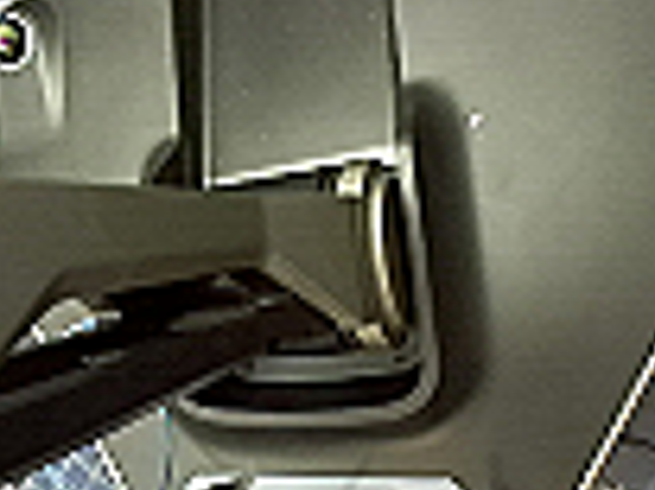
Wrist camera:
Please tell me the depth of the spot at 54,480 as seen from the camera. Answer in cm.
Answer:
Roughly 96.3 centimetres from the viewpoint.
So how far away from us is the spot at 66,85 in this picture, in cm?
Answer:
Estimated at 52.9 centimetres.
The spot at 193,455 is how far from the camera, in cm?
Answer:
Estimated at 45.7 centimetres.
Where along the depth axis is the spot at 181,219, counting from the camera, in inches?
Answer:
Estimated at 8.4 inches.
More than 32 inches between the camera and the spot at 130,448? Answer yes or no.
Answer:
No.
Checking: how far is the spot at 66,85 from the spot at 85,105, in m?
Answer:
Looks like 0.031 metres.
